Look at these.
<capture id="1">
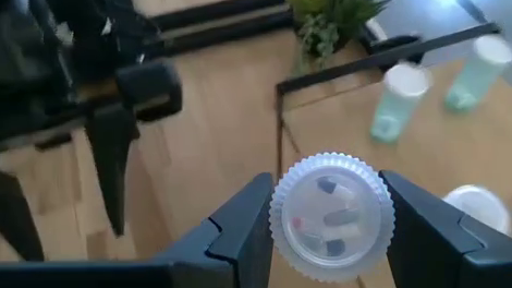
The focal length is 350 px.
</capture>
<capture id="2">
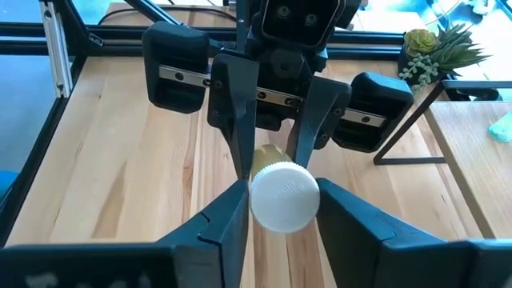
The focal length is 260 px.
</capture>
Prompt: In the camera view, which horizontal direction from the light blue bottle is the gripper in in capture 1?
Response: Left.

